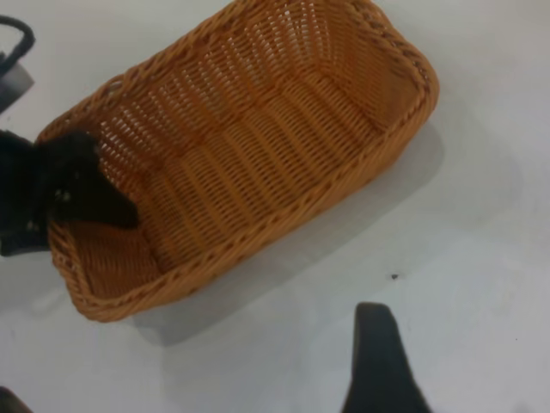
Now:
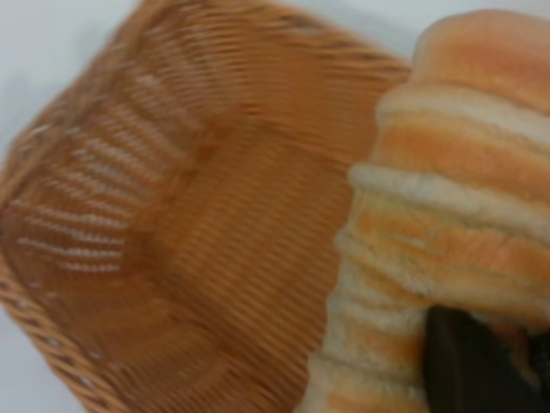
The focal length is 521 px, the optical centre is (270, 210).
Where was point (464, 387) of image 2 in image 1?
on the gripper
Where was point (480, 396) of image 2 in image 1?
on the gripper
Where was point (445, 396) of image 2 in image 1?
on the gripper
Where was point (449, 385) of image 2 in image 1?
on the gripper
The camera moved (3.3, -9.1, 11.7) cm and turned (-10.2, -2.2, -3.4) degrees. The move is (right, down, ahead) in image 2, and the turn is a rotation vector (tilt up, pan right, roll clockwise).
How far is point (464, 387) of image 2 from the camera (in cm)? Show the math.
Same point in image 1: it moves with the camera, so can't triangulate
Estimated depth ≈ 8.9 cm
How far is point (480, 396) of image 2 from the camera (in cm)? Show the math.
Same point in image 1: it moves with the camera, so can't triangulate
Estimated depth ≈ 8.7 cm
